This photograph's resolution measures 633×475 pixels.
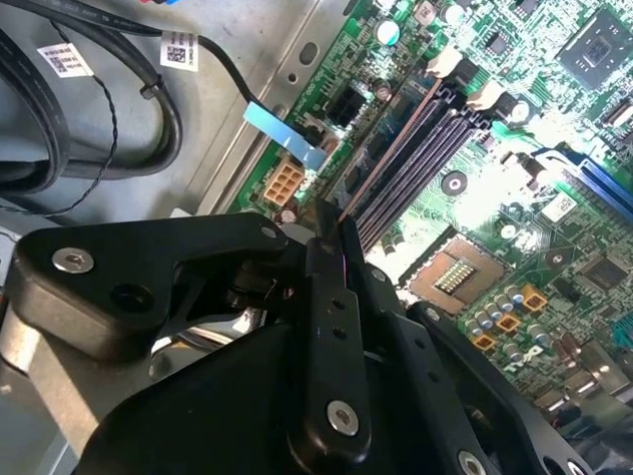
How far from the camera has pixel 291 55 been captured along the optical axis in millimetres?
164

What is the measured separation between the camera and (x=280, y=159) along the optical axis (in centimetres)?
17.4

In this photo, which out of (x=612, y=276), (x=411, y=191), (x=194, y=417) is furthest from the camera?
(x=612, y=276)

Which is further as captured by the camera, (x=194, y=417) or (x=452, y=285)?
(x=452, y=285)

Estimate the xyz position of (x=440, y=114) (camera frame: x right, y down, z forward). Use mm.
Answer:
(50, -50, 160)

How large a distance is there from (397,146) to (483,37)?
2.03 inches

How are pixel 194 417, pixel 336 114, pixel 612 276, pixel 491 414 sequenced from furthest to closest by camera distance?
pixel 612 276 → pixel 336 114 → pixel 491 414 → pixel 194 417

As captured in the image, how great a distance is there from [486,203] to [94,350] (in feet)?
0.57

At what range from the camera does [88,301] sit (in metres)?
0.06

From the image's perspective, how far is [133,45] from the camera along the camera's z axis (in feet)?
0.50

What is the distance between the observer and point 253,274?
10.8 cm

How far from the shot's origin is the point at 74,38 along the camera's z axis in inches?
6.13

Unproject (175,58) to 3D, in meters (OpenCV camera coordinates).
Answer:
(-0.051, -0.065, 0.143)

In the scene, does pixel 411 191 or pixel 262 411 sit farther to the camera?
pixel 411 191

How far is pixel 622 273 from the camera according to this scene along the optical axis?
209 millimetres

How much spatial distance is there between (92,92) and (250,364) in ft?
0.52

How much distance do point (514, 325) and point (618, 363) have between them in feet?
0.21

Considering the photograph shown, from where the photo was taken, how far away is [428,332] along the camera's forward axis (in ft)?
0.35

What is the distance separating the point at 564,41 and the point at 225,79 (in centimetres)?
13.7

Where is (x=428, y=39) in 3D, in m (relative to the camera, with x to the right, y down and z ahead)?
(0.043, -0.076, 0.151)

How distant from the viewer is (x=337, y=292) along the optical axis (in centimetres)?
9.9

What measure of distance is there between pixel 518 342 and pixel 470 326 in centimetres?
3.8

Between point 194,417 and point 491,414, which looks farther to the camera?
point 491,414
